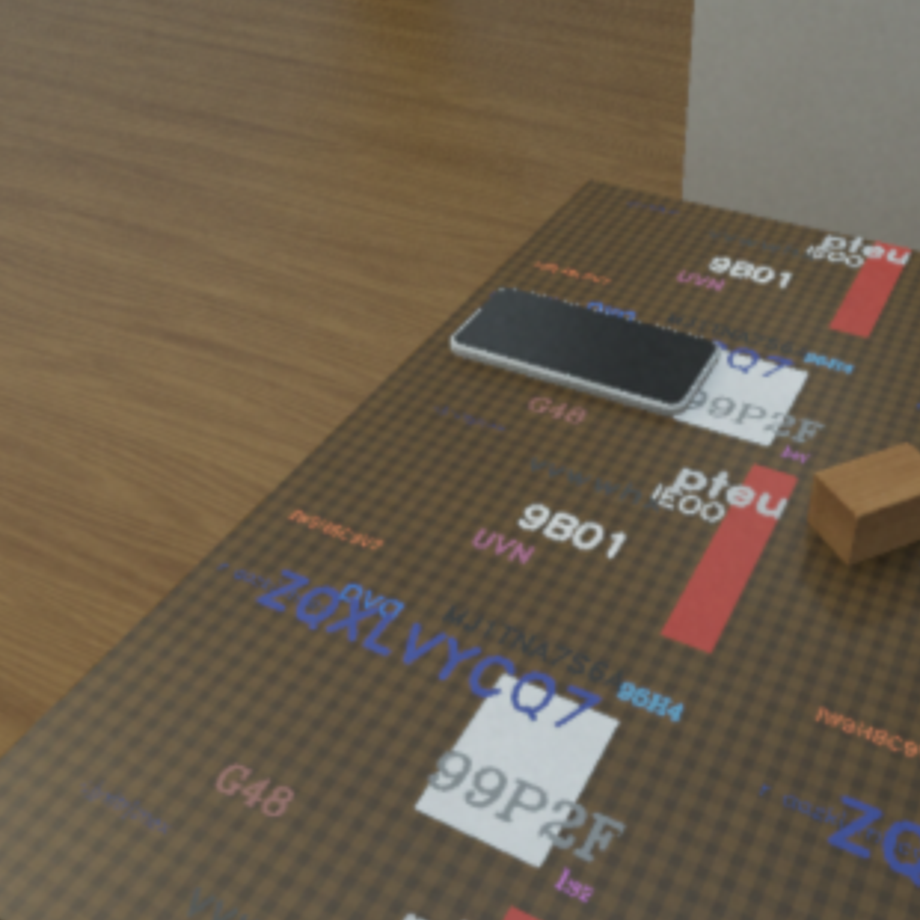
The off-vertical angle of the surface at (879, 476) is 90 deg.
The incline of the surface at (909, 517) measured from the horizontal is 90 deg.
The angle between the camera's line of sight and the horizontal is 41 deg.
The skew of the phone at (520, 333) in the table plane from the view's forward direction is 57 deg.
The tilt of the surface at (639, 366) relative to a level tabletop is 0 deg.
